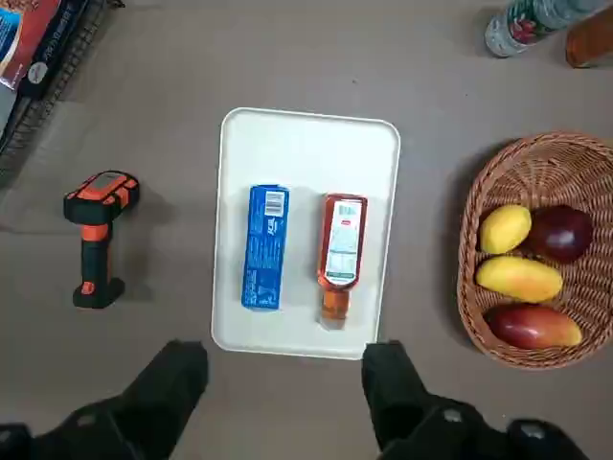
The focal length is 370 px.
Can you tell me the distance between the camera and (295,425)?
625 millimetres

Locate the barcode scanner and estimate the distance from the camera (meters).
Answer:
[96,235], 0.502 meters

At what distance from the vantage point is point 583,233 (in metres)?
0.512

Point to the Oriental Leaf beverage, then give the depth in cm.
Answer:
(339, 252), 51.9 cm

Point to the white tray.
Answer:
[306,143]

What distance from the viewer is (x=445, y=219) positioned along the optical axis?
575 millimetres

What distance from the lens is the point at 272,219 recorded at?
51.5cm

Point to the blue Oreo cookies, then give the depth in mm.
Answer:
(263, 248), 521 mm

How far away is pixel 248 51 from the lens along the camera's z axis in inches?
20.98

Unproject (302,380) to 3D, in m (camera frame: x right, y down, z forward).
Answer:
(-0.012, 0.244, 0.614)

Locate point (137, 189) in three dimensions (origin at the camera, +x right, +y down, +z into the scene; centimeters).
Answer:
(-25.7, -6.7, 55.1)

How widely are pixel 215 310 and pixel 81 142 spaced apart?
0.326 meters

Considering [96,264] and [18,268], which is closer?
[96,264]

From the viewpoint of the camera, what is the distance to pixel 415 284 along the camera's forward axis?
1.938ft

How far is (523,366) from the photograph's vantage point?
55.1 centimetres

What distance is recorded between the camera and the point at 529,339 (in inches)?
21.54

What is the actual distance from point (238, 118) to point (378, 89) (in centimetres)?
21.0

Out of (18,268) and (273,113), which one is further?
(18,268)

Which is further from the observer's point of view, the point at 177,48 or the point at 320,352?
the point at 320,352

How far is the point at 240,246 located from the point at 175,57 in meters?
0.292

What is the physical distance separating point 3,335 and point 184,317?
0.297 metres
